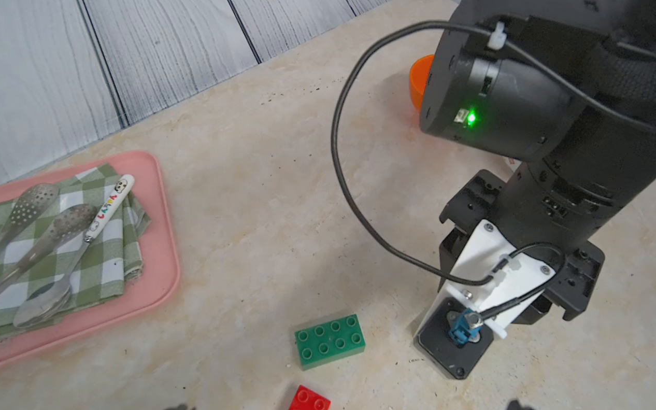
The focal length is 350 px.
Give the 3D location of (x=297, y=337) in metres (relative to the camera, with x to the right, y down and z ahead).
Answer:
(-0.028, 0.119, 0.330)

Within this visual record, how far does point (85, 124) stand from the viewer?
0.47m

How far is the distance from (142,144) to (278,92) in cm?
20.5

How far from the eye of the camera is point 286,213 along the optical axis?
41.9cm

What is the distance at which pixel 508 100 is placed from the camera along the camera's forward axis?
13.5cm

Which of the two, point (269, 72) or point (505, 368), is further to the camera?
point (269, 72)

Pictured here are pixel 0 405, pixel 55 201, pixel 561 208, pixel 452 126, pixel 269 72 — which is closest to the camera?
pixel 452 126

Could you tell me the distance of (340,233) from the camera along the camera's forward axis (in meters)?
0.41

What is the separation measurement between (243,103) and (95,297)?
1.014ft

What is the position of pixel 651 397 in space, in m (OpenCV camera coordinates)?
(0.313, 0.174, 0.318)

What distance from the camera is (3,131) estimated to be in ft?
1.39

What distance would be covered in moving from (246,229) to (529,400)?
1.084 feet

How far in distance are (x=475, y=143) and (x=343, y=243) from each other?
25.9 cm

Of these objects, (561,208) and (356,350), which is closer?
(561,208)

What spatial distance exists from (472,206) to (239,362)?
24.8 cm

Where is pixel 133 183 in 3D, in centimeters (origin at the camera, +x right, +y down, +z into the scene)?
(-23.6, -2.3, 43.3)

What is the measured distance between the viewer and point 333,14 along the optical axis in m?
0.66

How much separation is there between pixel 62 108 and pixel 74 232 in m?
0.17

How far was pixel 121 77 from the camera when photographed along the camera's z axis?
48.1 centimetres

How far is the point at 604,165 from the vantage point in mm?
155

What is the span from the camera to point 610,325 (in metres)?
0.36

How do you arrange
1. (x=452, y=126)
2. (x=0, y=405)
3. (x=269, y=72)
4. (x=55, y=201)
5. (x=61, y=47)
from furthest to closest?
1. (x=269, y=72)
2. (x=61, y=47)
3. (x=55, y=201)
4. (x=0, y=405)
5. (x=452, y=126)

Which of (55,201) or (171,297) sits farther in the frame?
(55,201)
